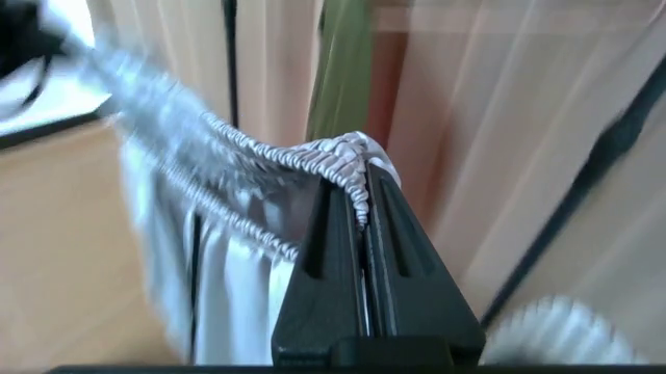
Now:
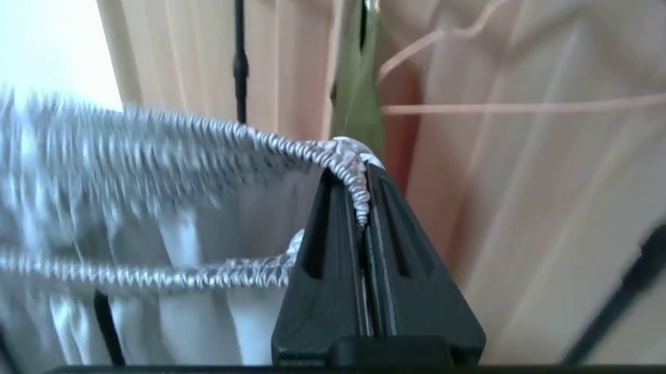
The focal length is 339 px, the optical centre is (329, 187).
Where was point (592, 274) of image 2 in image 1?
[557, 193]
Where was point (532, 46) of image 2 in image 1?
out of view
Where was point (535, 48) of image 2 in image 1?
out of view
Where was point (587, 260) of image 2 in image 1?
[554, 179]
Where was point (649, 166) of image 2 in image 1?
[613, 86]
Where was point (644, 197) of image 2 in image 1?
[606, 117]
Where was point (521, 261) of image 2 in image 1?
[496, 184]
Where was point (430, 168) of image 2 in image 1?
[415, 98]
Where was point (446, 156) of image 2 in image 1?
[431, 84]
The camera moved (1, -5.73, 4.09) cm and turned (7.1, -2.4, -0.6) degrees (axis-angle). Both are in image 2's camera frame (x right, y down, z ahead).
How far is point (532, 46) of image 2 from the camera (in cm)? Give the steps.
In image 1: out of view, so can't triangulate
Estimated depth ≈ 46.8 cm
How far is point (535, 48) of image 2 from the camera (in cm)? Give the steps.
In image 1: out of view, so can't triangulate
Estimated depth ≈ 46.6 cm
